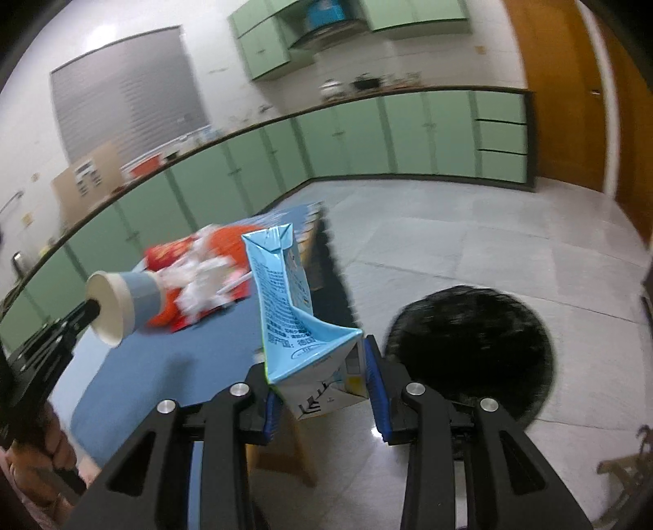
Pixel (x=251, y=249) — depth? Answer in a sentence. That's 14 centimetres.
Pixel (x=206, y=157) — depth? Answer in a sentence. That's 156 centimetres.
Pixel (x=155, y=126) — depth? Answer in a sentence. That's 155 centimetres.
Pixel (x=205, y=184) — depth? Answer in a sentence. That's 162 centimetres.
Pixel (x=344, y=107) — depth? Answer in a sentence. That's 179 centimetres.
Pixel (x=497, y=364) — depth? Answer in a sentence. That's 46 centimetres.
